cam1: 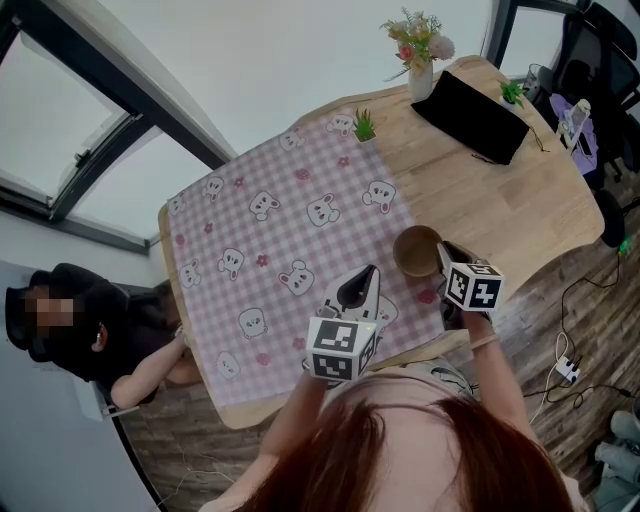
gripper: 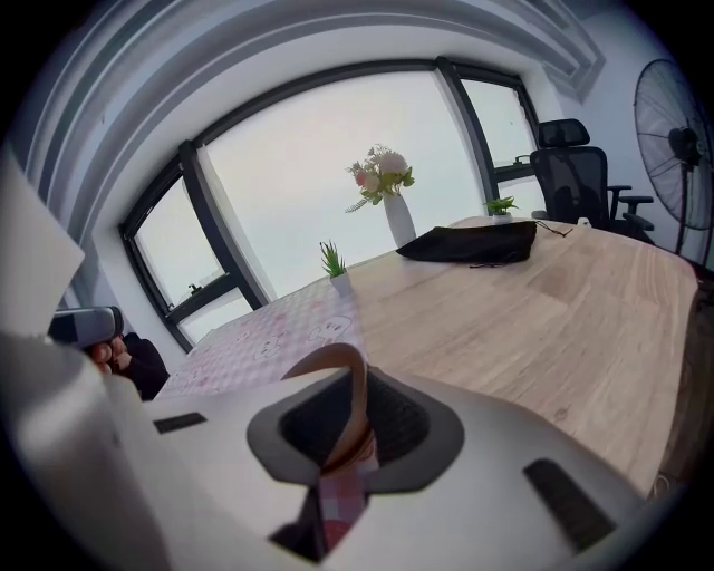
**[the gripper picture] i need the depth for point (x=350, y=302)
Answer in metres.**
0.378 m

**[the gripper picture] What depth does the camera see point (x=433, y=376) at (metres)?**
0.159 m

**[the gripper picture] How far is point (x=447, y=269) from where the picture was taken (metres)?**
0.344 m

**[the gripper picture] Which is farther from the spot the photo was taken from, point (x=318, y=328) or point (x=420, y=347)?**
Point (x=318, y=328)

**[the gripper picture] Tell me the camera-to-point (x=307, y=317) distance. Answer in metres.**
0.397 m

